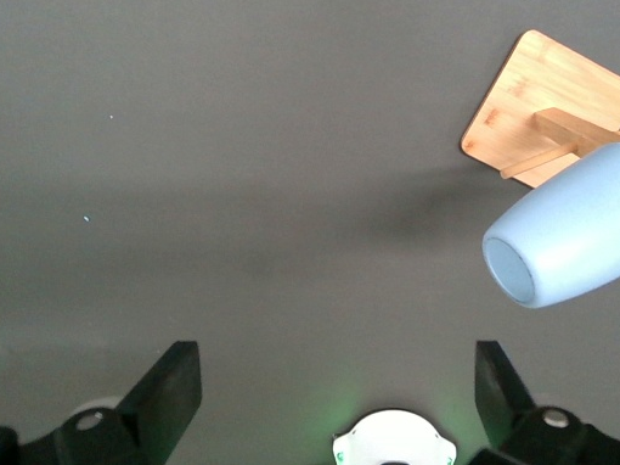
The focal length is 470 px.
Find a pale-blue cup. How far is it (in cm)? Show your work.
Pixel: (612, 213)
Edges: (556, 175), (614, 278)
Size in the image = √((614 − 556)² + (278 − 175)²) = 118 px
True size ≈ 6.8 cm
Distance = focal length × true size ÷ size in the image = 470 × 6.8 ÷ 118 = 27.1 cm
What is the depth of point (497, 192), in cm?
60.1
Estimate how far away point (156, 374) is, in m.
0.130
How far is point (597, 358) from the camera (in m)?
0.666
